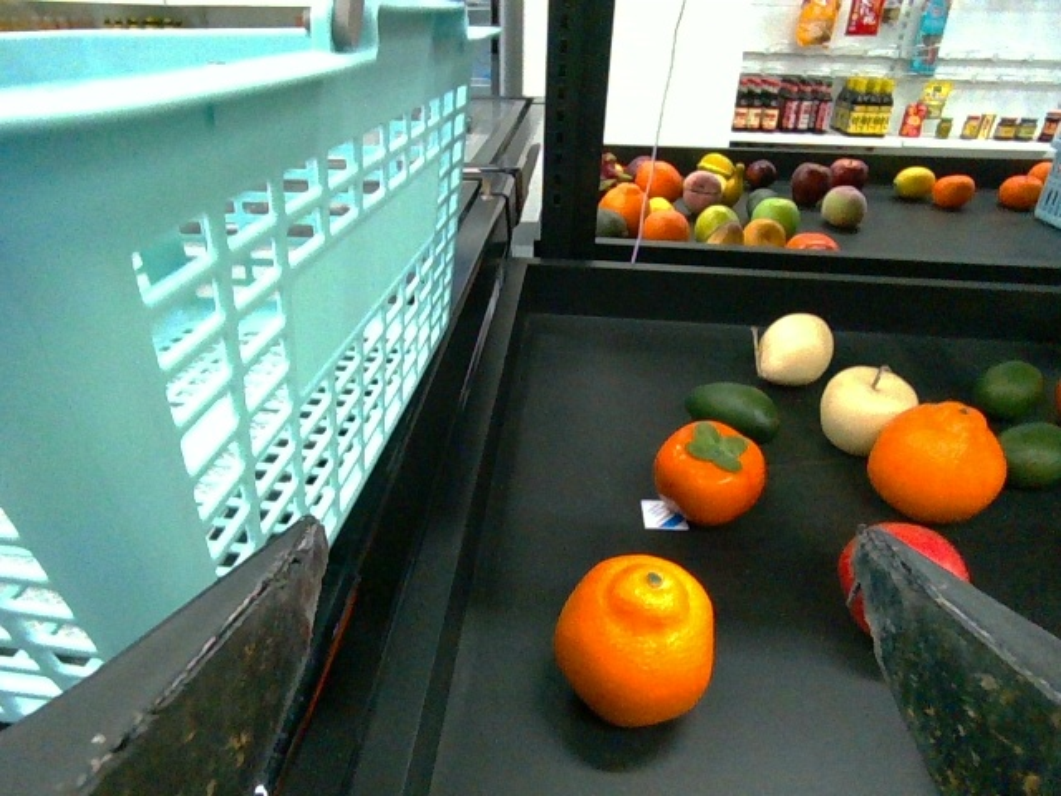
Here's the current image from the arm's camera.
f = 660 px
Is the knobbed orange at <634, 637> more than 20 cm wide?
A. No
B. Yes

A.

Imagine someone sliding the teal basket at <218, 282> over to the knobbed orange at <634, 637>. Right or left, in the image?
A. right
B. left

A.

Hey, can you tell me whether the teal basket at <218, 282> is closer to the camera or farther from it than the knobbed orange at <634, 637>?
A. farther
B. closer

B.

